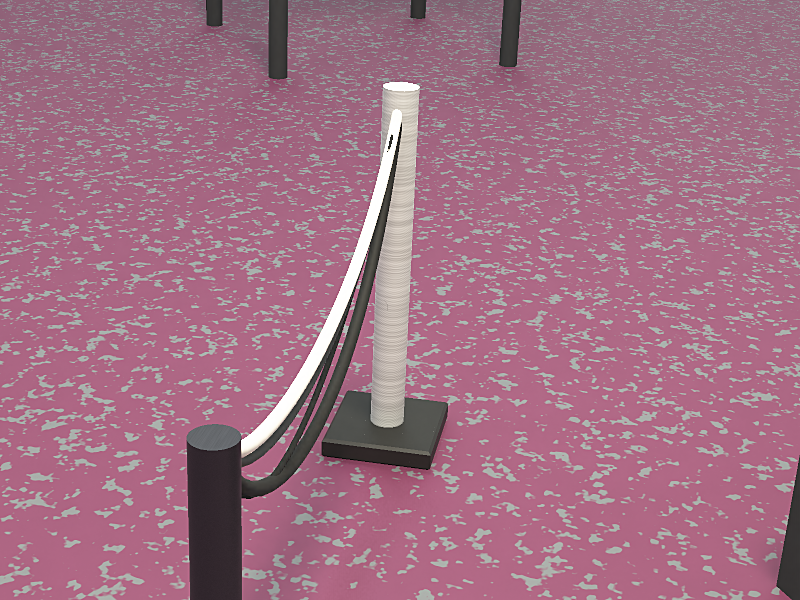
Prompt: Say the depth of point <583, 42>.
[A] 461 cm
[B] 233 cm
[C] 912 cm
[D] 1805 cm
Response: [B] 233 cm

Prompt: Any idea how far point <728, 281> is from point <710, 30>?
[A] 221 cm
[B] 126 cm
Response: [B] 126 cm

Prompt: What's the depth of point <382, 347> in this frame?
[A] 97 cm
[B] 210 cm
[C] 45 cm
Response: [A] 97 cm

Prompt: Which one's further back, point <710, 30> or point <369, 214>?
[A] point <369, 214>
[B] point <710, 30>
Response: [B] point <710, 30>

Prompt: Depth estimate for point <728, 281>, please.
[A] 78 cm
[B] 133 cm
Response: [B] 133 cm

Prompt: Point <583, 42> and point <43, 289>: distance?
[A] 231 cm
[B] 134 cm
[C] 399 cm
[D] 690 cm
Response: [B] 134 cm

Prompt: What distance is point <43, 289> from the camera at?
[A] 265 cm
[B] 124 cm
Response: [B] 124 cm

